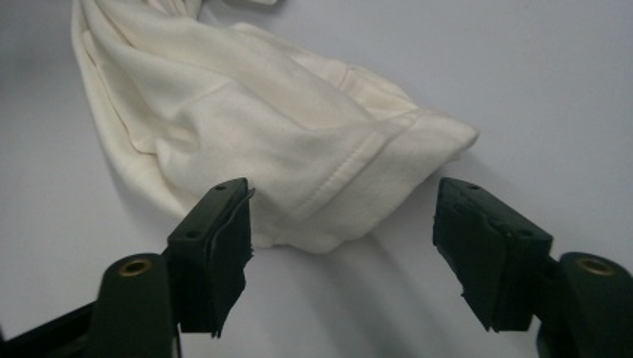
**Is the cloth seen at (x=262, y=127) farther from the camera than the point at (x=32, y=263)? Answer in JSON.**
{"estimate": false}

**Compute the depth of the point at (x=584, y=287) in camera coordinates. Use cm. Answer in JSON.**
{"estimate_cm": 5.6}

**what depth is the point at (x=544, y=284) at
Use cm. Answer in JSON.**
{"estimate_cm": 6.4}

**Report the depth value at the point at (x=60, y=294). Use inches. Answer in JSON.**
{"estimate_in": 5.7}

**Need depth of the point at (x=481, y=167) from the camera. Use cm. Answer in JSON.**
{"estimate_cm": 14.8}

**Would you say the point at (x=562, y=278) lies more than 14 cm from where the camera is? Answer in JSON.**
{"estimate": false}

